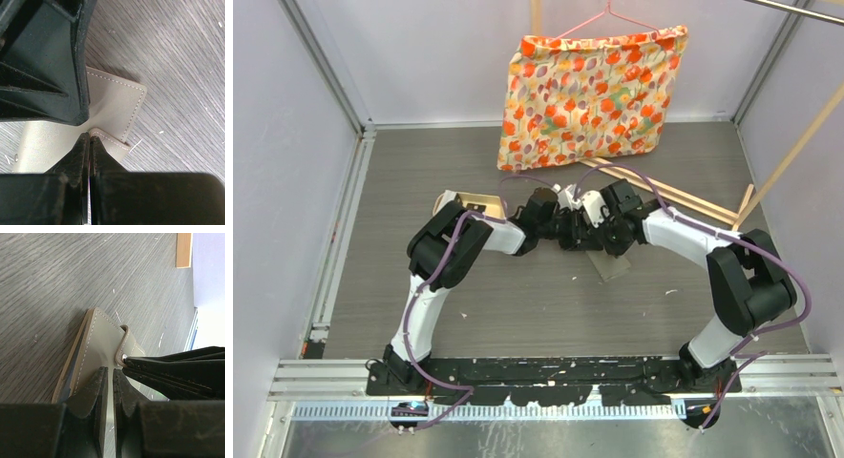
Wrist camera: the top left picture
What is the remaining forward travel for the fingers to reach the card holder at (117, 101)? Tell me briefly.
The approach-axis offset between the TCP and the card holder at (117, 101) is 0.7 in.

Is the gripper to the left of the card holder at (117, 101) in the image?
Yes.

